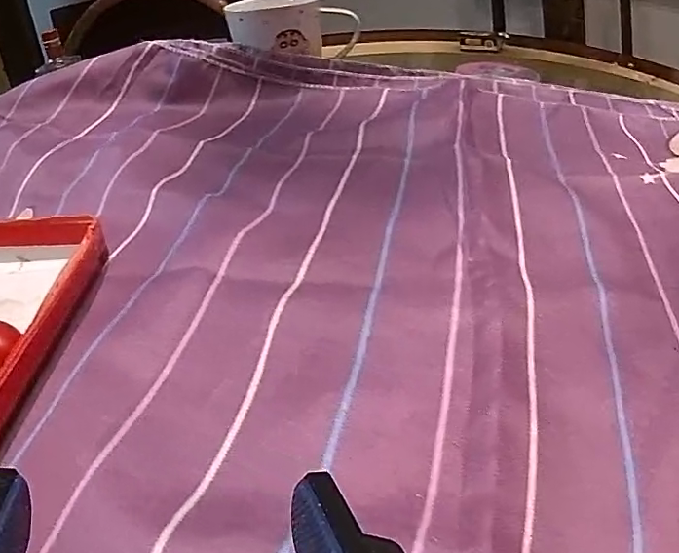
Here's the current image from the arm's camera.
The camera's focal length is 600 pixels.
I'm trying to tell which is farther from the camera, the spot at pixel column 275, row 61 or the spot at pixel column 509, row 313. spot at pixel column 275, row 61
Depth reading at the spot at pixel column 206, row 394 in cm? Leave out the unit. 25.7
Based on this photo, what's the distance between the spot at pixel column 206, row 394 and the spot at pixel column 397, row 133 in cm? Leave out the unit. 30.4
